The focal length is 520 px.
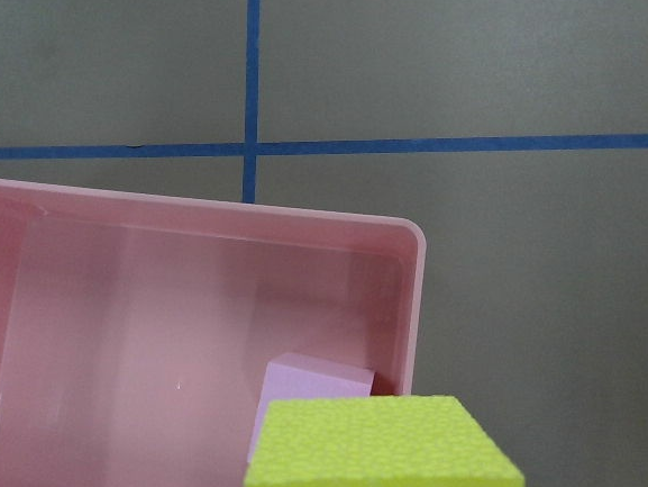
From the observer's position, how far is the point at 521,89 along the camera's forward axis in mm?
372

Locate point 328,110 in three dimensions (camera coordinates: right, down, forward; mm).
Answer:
(3, -100, 393)

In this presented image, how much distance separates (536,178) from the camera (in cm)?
36.4

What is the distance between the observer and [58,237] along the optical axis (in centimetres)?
41.1

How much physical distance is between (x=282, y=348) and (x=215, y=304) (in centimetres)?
6.0

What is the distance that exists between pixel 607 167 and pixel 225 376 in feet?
1.010

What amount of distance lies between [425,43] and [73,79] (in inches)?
11.24

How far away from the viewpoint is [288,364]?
12.51 inches

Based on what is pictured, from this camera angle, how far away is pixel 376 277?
369 mm

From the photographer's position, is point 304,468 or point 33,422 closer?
point 304,468

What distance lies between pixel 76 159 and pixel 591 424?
42.8cm

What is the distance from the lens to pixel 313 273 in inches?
14.83

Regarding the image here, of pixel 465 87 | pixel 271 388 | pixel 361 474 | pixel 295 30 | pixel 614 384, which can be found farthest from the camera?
pixel 295 30

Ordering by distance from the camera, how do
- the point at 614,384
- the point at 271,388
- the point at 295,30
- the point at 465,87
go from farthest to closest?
the point at 295,30 > the point at 465,87 > the point at 614,384 > the point at 271,388

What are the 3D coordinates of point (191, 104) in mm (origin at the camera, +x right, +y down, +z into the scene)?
(-105, -110, 410)

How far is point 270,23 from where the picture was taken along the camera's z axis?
0.408 meters

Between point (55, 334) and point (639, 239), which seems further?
point (55, 334)

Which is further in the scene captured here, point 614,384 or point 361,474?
point 614,384

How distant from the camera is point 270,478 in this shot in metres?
0.097

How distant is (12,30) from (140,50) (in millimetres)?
121

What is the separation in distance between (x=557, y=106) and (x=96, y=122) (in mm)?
355

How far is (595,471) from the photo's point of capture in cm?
33.8

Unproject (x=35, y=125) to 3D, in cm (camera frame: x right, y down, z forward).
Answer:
(-23.8, -9.8, 42.9)
